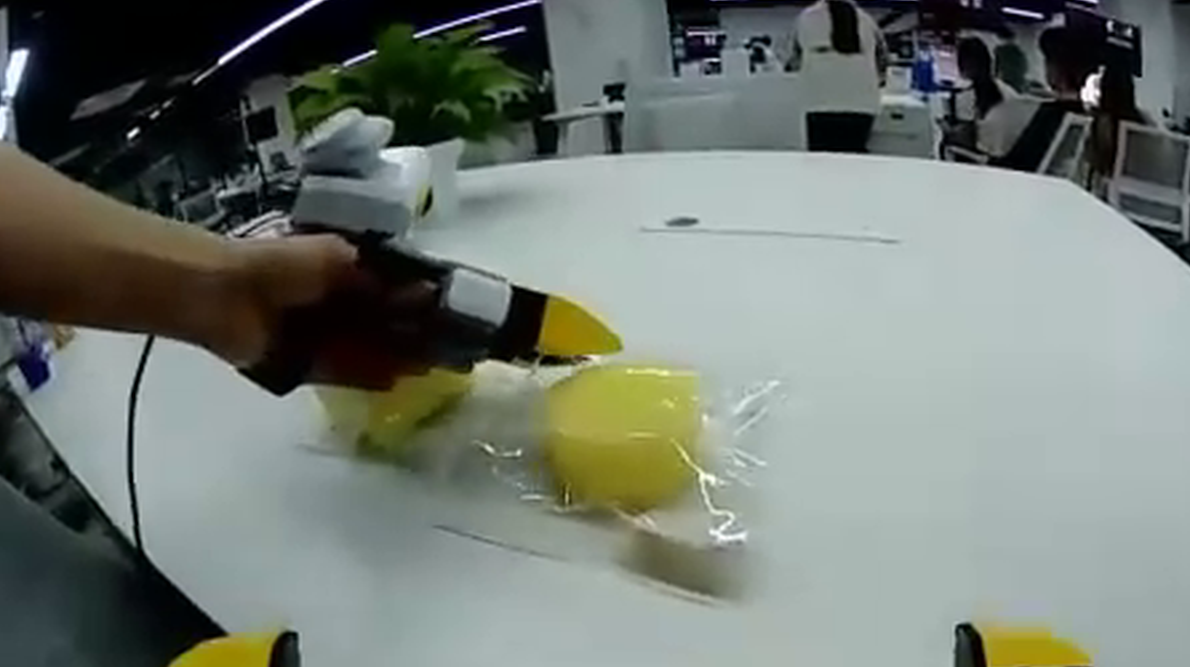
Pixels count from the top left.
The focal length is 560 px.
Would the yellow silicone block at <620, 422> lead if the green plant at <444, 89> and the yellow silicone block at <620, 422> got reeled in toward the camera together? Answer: yes
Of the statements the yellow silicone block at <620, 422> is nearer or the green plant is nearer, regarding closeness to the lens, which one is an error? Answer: the green plant is nearer
